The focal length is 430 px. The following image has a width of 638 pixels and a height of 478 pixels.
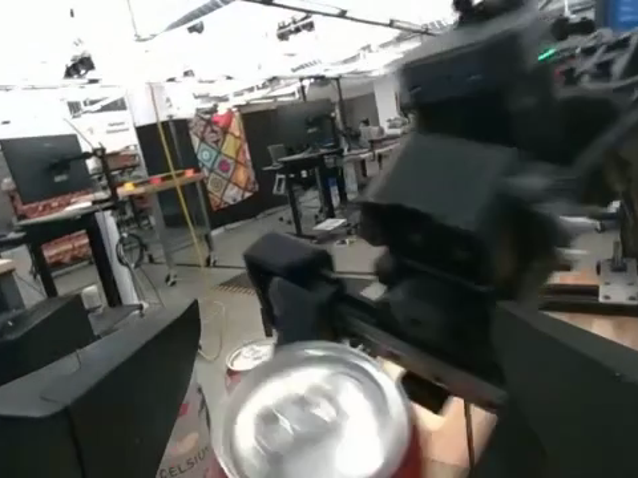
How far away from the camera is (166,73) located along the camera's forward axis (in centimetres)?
523.3

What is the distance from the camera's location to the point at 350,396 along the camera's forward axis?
0.135m

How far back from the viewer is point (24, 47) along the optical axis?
14.539ft

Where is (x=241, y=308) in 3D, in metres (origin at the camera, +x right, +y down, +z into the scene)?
(-0.576, 0.514, 3.156)

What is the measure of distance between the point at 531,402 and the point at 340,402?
59mm

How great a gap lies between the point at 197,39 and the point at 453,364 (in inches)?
230.38

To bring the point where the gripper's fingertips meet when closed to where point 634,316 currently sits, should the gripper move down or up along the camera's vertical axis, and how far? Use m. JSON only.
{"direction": "down", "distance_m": 0.092}

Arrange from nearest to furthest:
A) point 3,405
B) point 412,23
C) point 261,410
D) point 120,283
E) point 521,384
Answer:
point 3,405 < point 521,384 < point 261,410 < point 120,283 < point 412,23

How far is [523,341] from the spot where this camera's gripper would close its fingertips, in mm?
40

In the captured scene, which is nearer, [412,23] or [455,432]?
[455,432]

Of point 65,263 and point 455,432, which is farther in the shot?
point 65,263

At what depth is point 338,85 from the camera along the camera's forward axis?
5569 mm

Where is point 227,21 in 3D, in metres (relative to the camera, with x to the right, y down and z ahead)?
(-1.122, -2.665, 5.248)

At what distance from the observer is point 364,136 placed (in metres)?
5.311

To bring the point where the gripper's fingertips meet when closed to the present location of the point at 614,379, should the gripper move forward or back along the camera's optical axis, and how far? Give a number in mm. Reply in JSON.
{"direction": "back", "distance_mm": 40}

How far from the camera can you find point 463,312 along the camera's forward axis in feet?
0.528

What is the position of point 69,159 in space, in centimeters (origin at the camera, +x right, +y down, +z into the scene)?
(-170.4, -54.0, 288.2)

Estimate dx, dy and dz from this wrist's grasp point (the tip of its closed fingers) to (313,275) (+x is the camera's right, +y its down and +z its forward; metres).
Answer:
(-0.010, -0.003, 0.092)

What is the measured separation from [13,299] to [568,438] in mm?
2929

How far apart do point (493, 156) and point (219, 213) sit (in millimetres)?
5727

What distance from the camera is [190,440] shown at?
279mm

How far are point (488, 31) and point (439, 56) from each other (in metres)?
0.020

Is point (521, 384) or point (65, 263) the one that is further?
point (65, 263)

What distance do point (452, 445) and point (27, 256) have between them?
3388 mm

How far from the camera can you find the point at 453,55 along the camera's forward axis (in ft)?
0.573

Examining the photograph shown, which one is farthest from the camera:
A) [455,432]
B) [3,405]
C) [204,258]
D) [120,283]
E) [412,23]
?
[412,23]

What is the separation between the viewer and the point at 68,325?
217.7 centimetres
